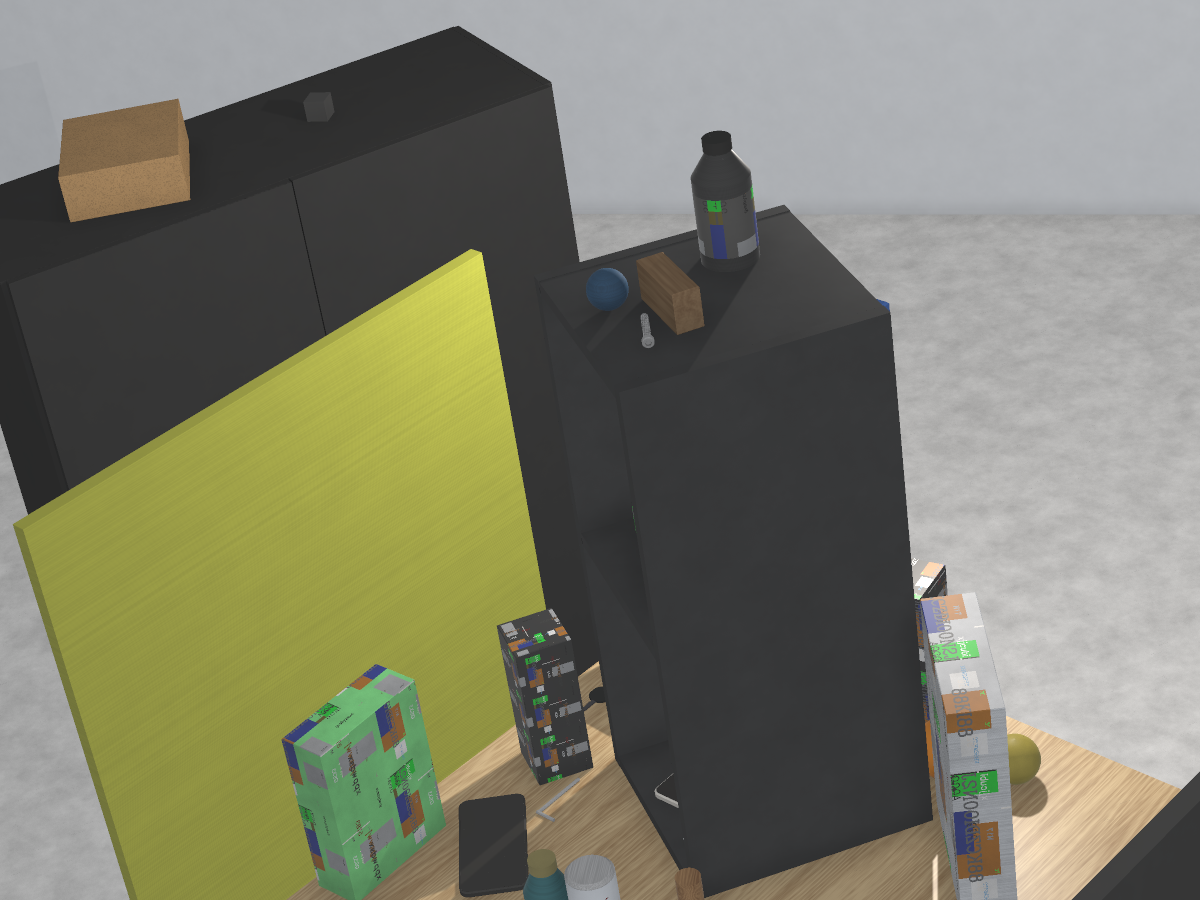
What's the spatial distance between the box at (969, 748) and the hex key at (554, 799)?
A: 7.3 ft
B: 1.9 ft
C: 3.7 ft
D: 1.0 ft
B
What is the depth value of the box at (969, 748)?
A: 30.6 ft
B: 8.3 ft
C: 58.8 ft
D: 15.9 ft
B
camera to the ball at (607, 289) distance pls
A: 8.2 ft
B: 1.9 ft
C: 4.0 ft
A
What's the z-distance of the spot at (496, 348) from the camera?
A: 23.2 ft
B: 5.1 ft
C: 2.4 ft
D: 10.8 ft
D
